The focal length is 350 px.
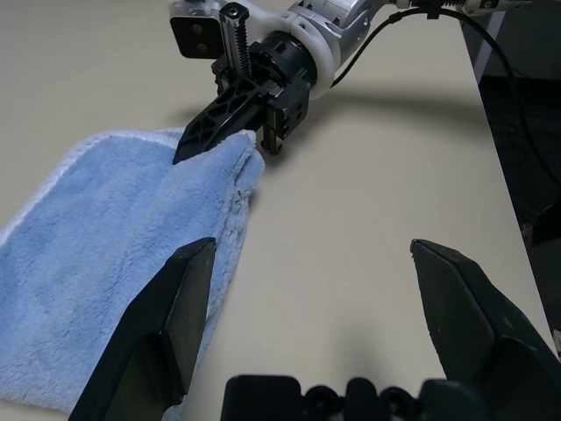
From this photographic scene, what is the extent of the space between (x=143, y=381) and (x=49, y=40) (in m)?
0.606

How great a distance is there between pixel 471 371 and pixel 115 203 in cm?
23.4

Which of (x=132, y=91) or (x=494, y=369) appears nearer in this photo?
(x=494, y=369)

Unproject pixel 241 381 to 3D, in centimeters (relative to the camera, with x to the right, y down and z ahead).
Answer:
(-0.7, 3.1, 6.5)

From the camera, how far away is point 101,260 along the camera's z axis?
0.211 m

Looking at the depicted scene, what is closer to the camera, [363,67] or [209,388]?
[209,388]

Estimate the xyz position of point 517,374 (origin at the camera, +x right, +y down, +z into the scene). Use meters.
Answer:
(0.049, 0.033, 0.071)

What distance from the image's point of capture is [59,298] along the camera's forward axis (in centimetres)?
19.7

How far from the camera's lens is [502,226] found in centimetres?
24.2

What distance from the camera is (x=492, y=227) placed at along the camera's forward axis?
0.793ft

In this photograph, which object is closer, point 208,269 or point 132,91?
point 208,269

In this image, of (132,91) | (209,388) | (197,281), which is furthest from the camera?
(132,91)

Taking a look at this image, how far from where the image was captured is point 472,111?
350 mm

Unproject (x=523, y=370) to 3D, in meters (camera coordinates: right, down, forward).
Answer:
(0.049, 0.032, 0.069)

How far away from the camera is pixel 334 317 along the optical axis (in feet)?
0.638

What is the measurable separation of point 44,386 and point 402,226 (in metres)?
0.225

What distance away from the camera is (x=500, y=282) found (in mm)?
210

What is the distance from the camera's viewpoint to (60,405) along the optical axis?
15.9cm

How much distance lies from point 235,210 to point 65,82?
1.066 ft

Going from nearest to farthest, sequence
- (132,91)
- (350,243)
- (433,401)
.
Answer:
(433,401) → (350,243) → (132,91)

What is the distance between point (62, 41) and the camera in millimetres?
505
